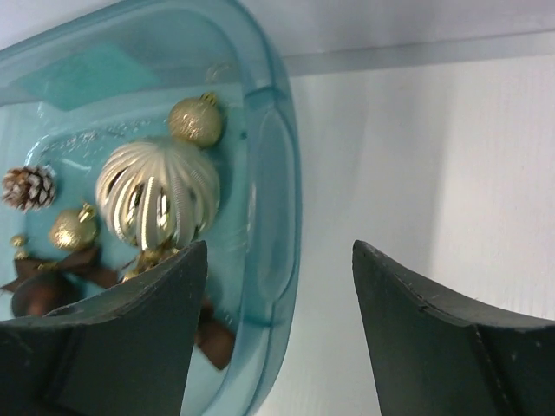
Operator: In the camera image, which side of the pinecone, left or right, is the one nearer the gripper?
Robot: right
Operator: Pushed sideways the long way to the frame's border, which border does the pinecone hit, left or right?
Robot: right
